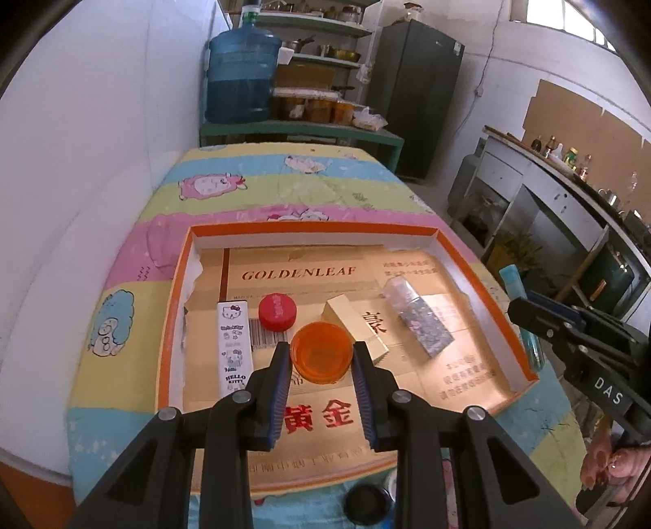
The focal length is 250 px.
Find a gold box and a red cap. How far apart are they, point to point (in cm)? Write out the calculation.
Gold box: pixel (358, 330), depth ≈ 18.2 cm
Red cap: pixel (278, 311), depth ≈ 18.6 cm
Gap across the image ≈ 6.2 cm
Depth gap = 18.6 - 18.2 = 0.4 cm
Straight-line distance = √(gap across the image² + depth gap²) = √(6.2² + 0.4²) = 6.2 cm
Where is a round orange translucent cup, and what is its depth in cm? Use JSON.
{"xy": [322, 346], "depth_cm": 12.2}
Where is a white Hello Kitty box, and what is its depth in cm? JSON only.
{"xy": [233, 346], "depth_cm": 16.2}
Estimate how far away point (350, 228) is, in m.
0.272
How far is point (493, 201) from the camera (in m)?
1.171
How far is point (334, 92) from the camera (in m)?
0.795
